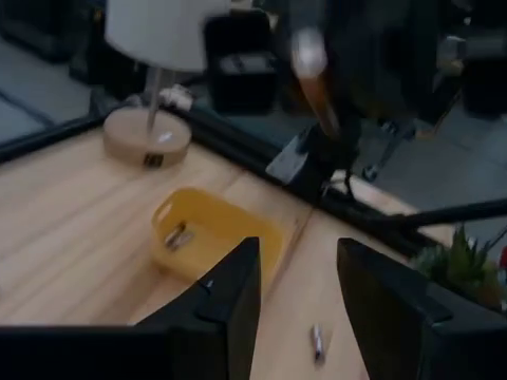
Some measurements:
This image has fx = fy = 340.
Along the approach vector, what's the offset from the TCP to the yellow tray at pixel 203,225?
33.4 centimeters
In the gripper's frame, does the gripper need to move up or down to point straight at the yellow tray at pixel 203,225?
down
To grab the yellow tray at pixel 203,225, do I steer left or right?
left
